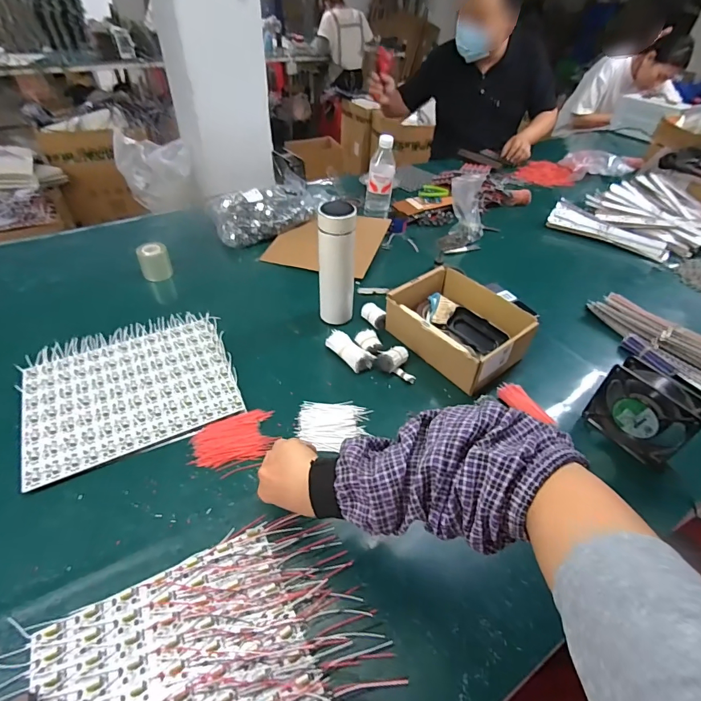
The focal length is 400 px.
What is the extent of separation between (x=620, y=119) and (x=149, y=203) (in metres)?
2.72

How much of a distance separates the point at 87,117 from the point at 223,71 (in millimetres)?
881

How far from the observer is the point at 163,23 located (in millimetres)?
1778

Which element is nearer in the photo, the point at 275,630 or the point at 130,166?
the point at 275,630

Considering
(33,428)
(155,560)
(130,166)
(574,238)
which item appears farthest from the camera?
(130,166)

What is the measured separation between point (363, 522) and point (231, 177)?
2338mm

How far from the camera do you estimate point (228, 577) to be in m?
0.46

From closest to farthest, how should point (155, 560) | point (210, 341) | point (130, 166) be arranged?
point (155, 560)
point (210, 341)
point (130, 166)

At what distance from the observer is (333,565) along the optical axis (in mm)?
470

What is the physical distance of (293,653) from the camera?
0.41 meters

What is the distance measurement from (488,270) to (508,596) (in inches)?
30.54

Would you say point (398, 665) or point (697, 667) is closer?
point (697, 667)

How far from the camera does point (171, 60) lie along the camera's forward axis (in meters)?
1.91

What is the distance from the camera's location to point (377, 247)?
967 millimetres

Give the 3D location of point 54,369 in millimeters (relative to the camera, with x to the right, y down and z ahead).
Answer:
(-498, 32, 670)

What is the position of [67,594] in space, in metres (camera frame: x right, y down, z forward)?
(-0.321, 0.277, 0.451)

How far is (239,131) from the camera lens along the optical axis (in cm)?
211.5

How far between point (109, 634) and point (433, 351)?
565 mm

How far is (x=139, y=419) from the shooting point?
1.970 ft

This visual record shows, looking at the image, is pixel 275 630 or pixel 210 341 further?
pixel 210 341

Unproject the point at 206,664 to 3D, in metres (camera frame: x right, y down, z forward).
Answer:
(-0.145, 0.315, 0.399)

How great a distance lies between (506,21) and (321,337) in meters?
1.55

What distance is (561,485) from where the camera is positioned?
1.024 ft
